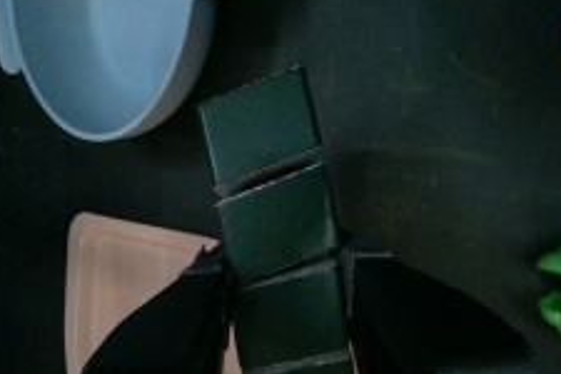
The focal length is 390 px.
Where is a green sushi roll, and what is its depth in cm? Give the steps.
Pixel: (275, 238)
Opposite edges: (224, 245), (329, 206)
Size in the image = sqrt((329 - 224)^2 + (245 - 206)^2) = 112 px
Real size ≈ 3.3 cm
Depth = focal length * real size / size in the image = 390 * 3.3 / 112 = 11.5 cm
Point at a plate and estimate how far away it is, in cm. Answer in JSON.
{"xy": [143, 263], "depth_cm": 24.2}
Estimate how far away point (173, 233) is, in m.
0.23
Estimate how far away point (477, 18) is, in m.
0.17
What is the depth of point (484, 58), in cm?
17.5
